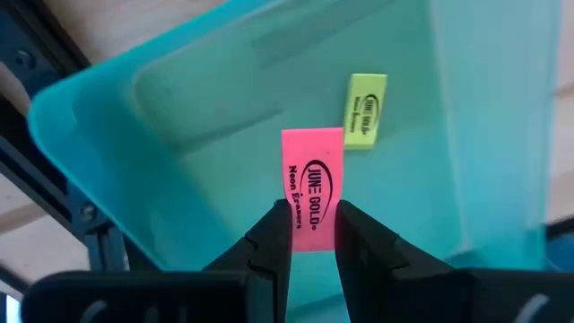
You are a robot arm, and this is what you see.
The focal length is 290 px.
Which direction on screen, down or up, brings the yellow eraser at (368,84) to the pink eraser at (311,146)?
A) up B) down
B)
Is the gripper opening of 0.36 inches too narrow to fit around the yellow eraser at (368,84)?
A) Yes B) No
A)
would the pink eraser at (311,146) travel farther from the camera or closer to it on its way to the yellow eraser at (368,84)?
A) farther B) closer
A)
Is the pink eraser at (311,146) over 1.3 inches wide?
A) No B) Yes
A)
